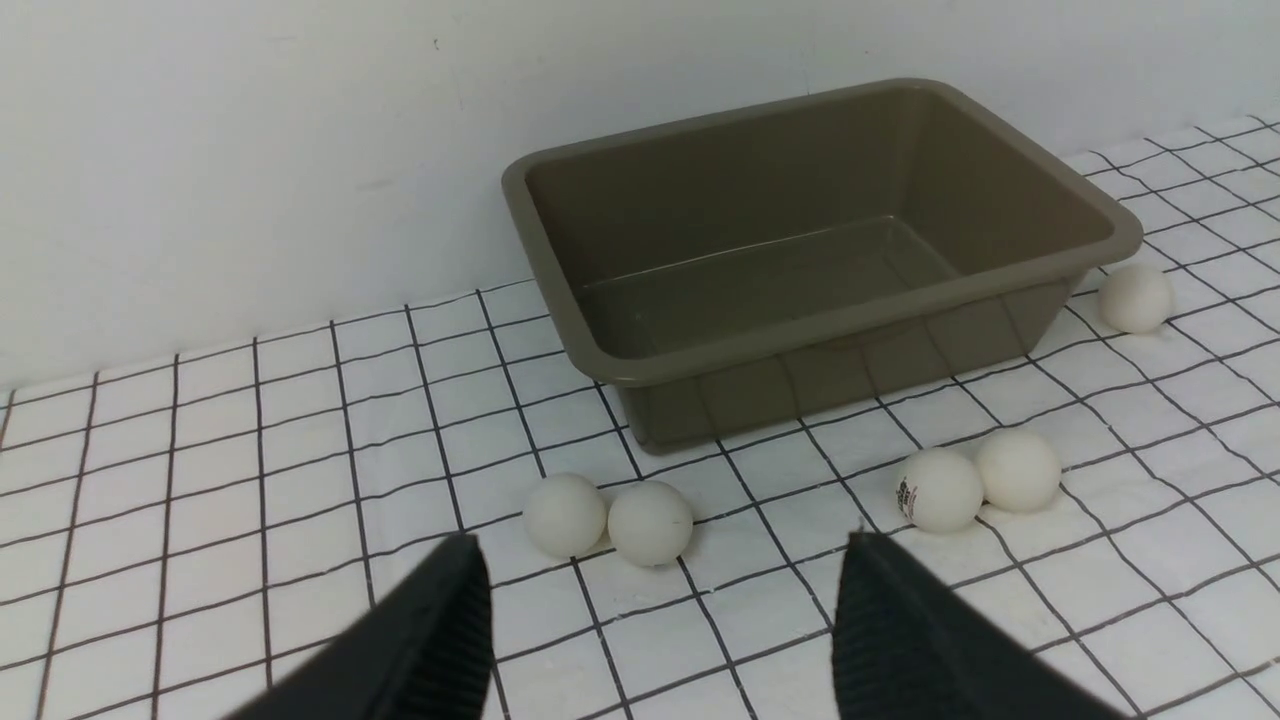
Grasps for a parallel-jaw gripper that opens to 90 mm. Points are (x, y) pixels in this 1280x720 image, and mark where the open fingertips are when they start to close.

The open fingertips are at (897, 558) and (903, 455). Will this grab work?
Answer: No

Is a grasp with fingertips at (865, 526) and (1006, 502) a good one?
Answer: Yes

